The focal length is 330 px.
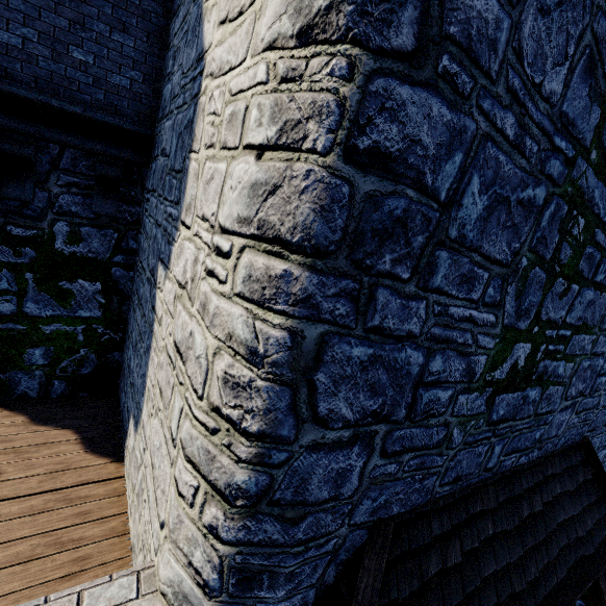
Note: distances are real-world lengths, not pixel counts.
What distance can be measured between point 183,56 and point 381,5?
280 cm

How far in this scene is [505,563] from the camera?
10.9ft

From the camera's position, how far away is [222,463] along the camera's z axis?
201cm

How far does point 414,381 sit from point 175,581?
2.20m

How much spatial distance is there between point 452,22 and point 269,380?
1.83m

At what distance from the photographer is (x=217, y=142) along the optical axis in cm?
214

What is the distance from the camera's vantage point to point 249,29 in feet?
5.86

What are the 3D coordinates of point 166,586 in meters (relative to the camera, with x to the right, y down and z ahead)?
(-1.00, 2.07, 2.50)

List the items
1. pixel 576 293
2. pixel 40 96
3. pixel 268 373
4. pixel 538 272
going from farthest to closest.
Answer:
pixel 40 96
pixel 576 293
pixel 538 272
pixel 268 373

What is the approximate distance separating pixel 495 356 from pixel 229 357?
205cm

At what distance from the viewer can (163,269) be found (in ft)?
11.0

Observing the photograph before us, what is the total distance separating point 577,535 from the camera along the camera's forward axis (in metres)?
4.19

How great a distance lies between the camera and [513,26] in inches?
60.2

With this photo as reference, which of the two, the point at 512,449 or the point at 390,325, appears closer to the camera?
the point at 390,325

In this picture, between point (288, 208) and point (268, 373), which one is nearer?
point (288, 208)

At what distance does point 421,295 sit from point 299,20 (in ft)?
4.81

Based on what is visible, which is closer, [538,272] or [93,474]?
[538,272]

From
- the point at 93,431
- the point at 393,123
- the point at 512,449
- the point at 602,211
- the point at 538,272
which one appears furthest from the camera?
the point at 93,431

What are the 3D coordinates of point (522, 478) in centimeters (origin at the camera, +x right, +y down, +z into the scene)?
(250, 200, 382)

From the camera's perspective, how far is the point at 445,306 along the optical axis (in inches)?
80.4

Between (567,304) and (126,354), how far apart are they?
6007 millimetres

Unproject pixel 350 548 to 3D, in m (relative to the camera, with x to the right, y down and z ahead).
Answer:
(0.35, 1.83, 2.52)

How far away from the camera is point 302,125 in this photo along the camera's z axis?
1497 mm
